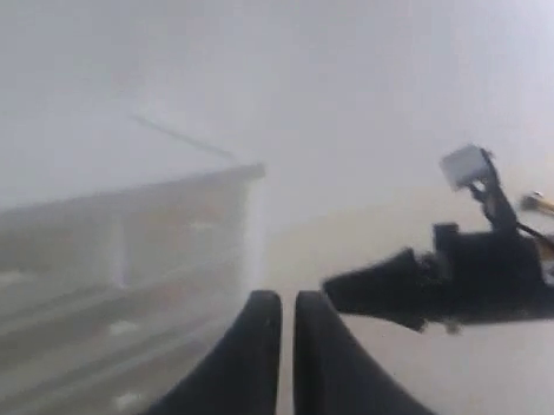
Out of the spot at pixel column 28, row 274 and the spot at pixel column 54, row 26, the one further from the camera is the spot at pixel column 54, row 26.
